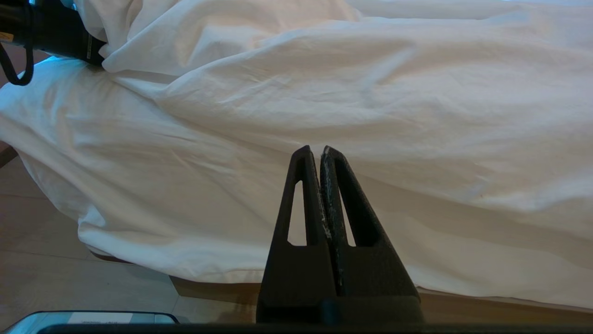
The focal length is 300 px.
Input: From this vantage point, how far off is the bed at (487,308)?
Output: 44.4 cm.
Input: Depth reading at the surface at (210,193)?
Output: 41.4 cm.
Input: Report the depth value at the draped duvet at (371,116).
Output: 28.5 cm.
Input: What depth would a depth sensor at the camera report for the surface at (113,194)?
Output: 44.0 cm.
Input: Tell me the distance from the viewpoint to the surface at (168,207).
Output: 44.5 cm.
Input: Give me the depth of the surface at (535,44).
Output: 29.2 cm.
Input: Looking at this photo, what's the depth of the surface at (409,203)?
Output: 35.9 cm.
